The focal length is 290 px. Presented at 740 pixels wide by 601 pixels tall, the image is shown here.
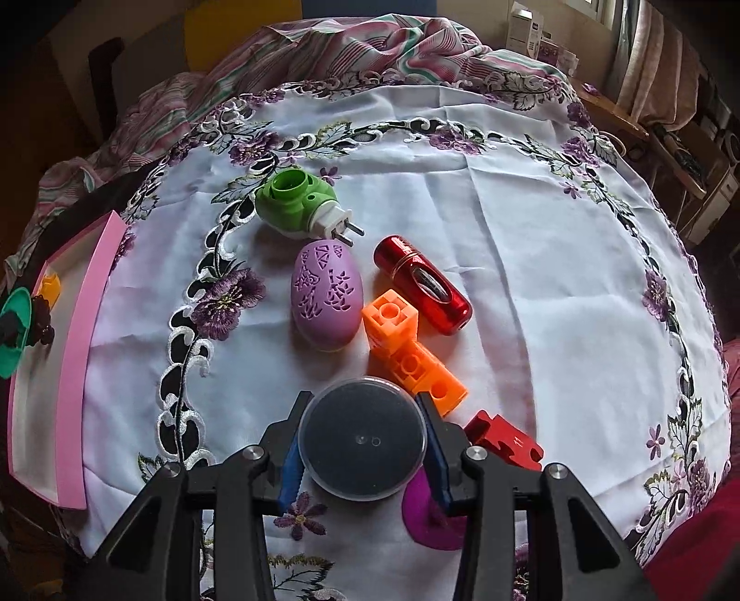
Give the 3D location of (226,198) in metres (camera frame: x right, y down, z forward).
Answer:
(-0.134, -0.122, 0.236)

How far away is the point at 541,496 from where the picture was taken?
0.06 meters

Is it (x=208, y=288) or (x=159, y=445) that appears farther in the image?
(x=208, y=288)

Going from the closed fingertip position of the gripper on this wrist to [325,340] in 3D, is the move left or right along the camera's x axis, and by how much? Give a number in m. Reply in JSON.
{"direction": "left", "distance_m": 0.022}

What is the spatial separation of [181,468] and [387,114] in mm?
383

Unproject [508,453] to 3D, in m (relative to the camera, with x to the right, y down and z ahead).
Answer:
(0.066, 0.059, 0.107)

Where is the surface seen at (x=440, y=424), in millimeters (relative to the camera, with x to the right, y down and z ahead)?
(27, 36, 94)

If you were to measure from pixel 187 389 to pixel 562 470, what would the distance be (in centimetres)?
20.1

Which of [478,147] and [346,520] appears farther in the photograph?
[478,147]

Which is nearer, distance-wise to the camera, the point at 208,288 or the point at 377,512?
the point at 377,512

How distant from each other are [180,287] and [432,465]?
21.5 cm

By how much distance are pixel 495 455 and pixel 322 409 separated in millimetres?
61

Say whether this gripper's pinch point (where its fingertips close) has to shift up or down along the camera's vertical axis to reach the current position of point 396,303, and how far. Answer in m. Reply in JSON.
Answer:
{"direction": "up", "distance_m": 0.046}

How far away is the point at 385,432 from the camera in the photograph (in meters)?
0.09

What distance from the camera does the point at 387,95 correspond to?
29.0cm

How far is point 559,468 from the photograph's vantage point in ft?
0.21

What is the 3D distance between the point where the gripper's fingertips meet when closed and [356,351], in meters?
0.04

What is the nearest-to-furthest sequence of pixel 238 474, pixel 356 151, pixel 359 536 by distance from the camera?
1. pixel 238 474
2. pixel 359 536
3. pixel 356 151

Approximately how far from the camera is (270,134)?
27.6 cm

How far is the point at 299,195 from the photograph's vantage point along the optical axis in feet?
0.60

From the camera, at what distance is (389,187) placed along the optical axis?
8.91 inches

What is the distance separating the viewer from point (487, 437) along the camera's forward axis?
0.369 ft

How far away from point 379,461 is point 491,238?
0.18 m

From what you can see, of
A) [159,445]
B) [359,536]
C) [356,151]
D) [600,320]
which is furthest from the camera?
[356,151]

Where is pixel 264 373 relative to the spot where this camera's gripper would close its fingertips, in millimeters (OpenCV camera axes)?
(-61, -6, 32)

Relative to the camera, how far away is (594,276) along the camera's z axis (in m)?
0.18

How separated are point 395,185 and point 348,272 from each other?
4.67 inches
